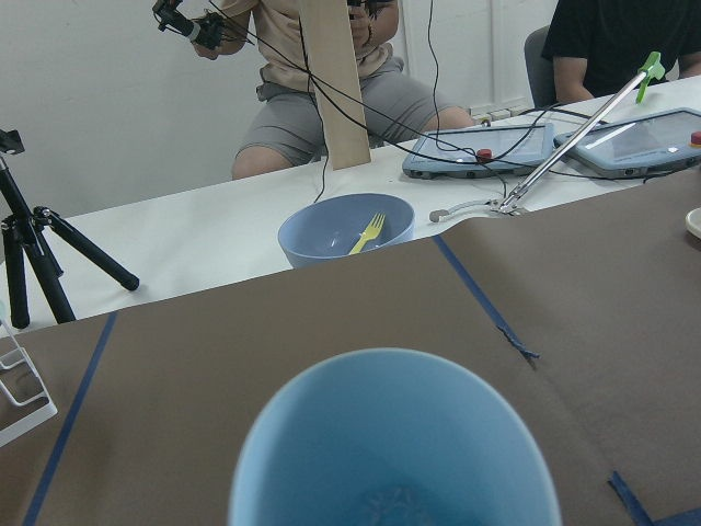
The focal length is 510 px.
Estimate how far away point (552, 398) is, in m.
0.389
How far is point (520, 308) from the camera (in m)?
0.486
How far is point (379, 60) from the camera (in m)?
1.481
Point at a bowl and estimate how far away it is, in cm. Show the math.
Position in the image: (322, 232)
Edge pixels: (279, 242), (412, 208)
Apparent span = √((412 − 279)² + (242 − 208)²) = 137 px
True span ≈ 19.4 cm
Depth = focal length × true span / apparent span = 510 × 19.4 / 137 = 72.2 cm
